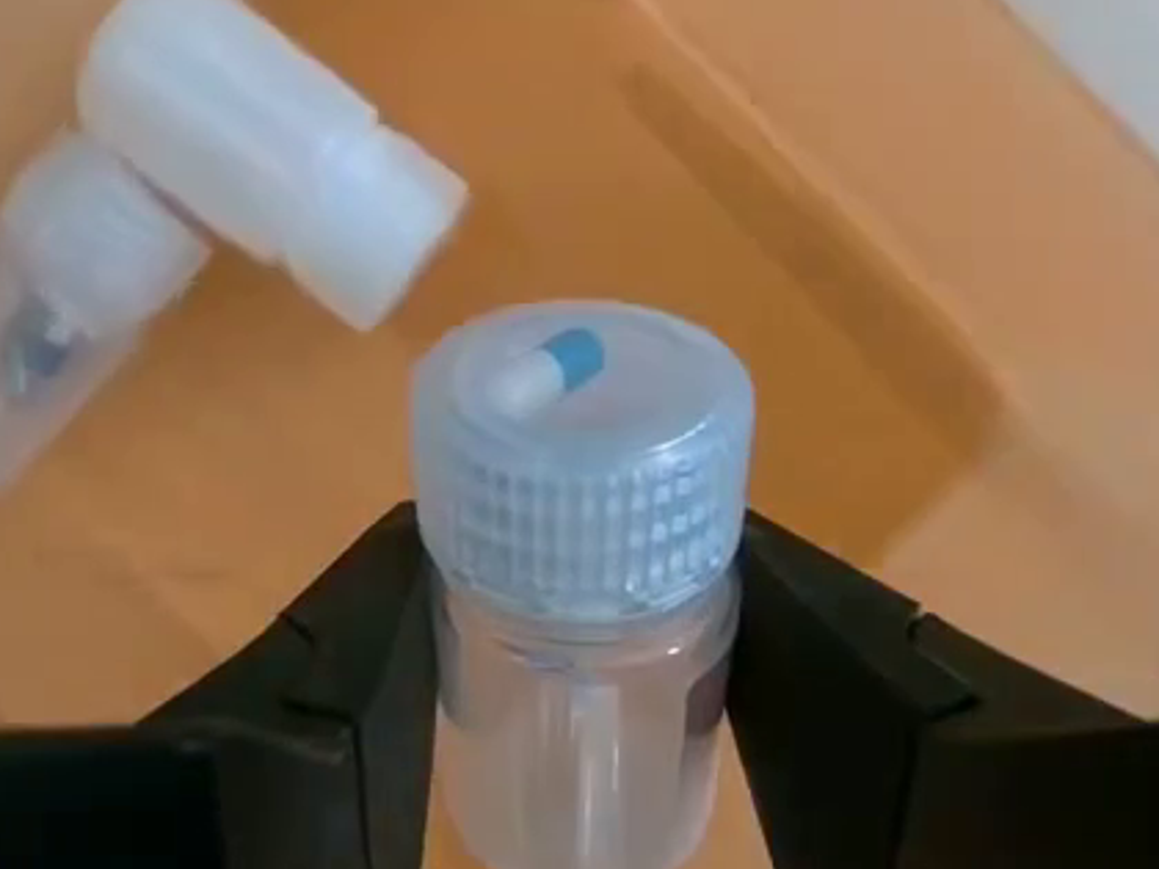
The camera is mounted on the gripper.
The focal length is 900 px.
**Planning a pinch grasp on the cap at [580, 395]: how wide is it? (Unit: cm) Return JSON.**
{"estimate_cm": 2.9}

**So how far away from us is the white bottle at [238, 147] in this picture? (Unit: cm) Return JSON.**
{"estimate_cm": 13.3}

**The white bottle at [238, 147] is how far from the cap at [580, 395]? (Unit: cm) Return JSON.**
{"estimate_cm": 7.9}

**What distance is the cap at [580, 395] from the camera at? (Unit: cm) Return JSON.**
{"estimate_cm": 7.9}

